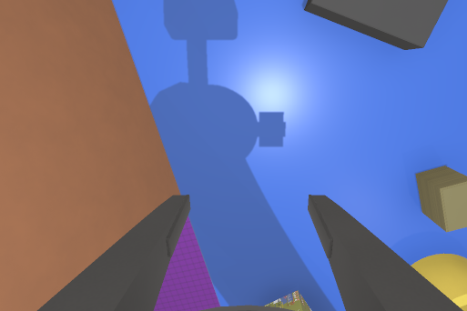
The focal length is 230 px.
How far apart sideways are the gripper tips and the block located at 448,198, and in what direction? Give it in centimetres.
right by 19.2

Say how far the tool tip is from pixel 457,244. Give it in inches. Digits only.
12.0

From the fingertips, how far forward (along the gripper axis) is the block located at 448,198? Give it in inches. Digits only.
3.3

